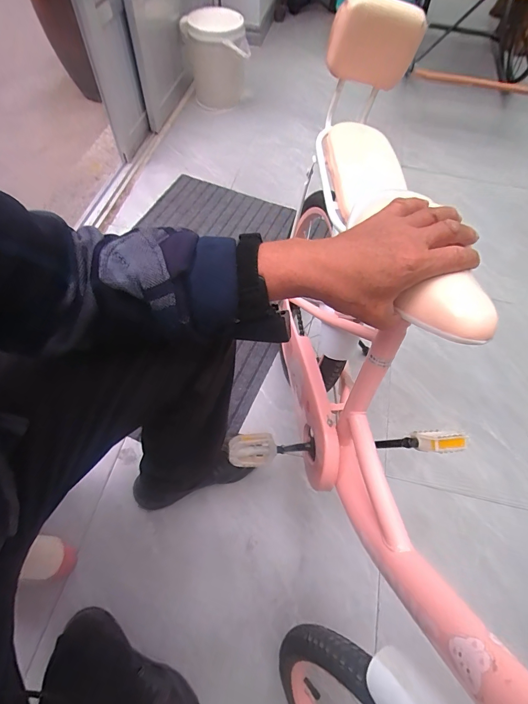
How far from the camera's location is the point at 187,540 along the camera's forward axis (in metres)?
0.731

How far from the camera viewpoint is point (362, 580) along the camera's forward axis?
70.5 cm

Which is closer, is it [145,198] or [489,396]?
[489,396]

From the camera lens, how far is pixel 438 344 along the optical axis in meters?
1.001

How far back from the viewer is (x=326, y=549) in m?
0.735

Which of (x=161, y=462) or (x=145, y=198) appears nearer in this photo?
(x=161, y=462)

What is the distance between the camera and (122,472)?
2.593ft

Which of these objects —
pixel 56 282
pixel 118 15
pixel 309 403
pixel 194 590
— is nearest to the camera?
pixel 56 282

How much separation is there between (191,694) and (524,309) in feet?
4.081

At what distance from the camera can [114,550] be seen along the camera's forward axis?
0.716 metres

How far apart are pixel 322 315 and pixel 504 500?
633 millimetres

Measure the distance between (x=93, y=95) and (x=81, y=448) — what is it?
1.950 m

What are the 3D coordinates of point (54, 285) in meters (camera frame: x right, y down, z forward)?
(-0.173, -0.055, 0.297)

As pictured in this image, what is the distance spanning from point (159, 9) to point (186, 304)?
4.485 ft

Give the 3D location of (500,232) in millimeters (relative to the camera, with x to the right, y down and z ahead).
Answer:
(810, -409, 1233)

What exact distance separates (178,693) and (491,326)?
0.737m

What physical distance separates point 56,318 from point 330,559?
690mm

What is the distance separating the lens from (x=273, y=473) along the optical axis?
792 mm

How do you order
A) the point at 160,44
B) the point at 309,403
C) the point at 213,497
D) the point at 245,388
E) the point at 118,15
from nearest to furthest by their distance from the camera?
the point at 309,403, the point at 213,497, the point at 245,388, the point at 118,15, the point at 160,44

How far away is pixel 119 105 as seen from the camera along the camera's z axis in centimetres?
117.7

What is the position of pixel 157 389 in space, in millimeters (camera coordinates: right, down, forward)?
(-126, 44, 425)

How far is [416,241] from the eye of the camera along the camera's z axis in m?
0.332

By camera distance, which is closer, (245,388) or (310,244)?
(310,244)
